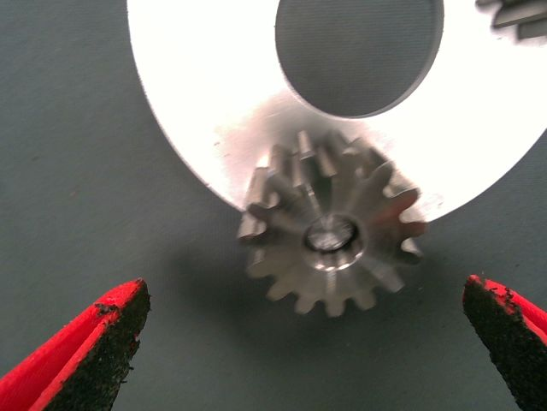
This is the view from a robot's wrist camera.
Q: I want to know how far the round silver plate near (x=204, y=94) is from the camera. [m] Just the number.
A: 0.107
Q: How much distance separates the camera from the spot at pixel (x=314, y=356) in m? Just the number.
A: 0.157
Q: The spot at pixel (x=497, y=67) closer than 0.2 m to the lens?
A: Yes
